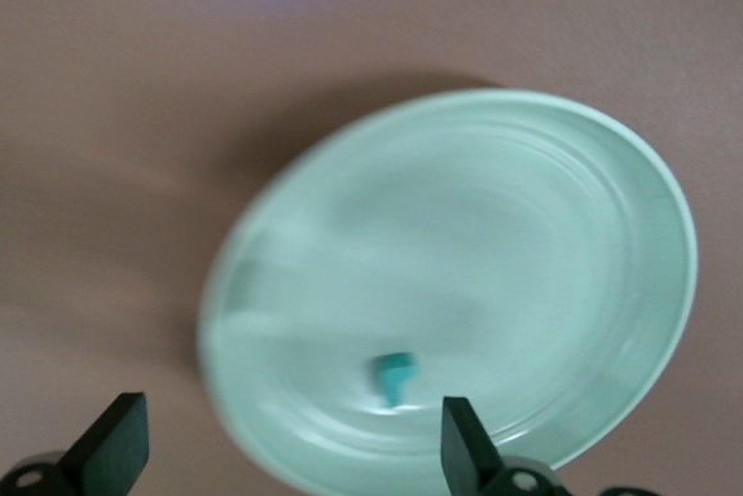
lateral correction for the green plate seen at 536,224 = right
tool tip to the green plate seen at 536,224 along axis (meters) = 0.045
